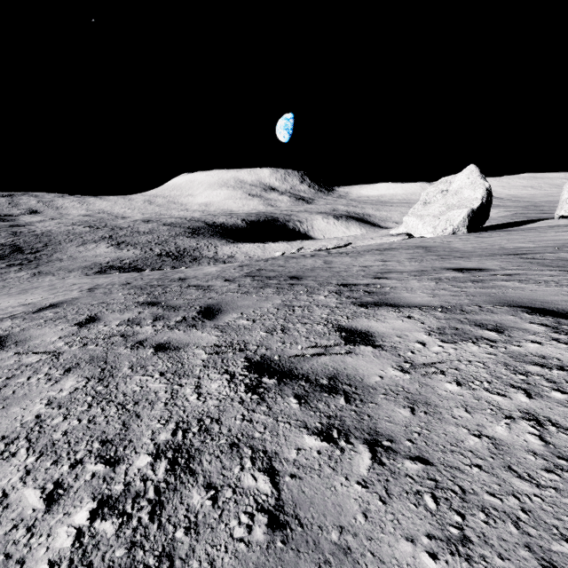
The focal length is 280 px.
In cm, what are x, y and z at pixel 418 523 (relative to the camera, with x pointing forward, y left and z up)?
(105, -50, -88)

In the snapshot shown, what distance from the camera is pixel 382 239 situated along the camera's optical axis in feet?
144

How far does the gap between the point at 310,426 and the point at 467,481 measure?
752 mm

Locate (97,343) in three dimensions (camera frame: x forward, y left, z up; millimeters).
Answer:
(3379, 2223, -702)

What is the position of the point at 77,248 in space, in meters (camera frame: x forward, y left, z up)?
(62.59, 45.48, 7.92)

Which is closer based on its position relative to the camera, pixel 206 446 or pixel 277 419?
pixel 206 446

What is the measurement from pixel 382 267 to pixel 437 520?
8614 millimetres

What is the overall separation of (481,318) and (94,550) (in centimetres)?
337

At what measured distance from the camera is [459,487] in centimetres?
118

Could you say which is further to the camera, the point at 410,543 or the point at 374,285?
the point at 374,285

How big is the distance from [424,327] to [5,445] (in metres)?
3.32

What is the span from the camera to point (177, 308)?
15.9ft

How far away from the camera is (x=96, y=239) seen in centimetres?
7162

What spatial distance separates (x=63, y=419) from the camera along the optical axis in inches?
73.5

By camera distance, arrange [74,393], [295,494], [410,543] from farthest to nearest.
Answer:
[74,393]
[295,494]
[410,543]

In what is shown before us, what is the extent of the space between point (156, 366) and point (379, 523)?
213cm

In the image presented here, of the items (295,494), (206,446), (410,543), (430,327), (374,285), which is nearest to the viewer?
(410,543)

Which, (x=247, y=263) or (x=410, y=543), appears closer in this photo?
(x=410, y=543)

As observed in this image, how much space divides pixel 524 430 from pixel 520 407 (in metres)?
0.21

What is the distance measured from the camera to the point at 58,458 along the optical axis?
1.51m

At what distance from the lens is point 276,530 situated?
41.8 inches

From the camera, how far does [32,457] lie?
5.04 ft

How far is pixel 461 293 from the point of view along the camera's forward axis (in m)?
4.09
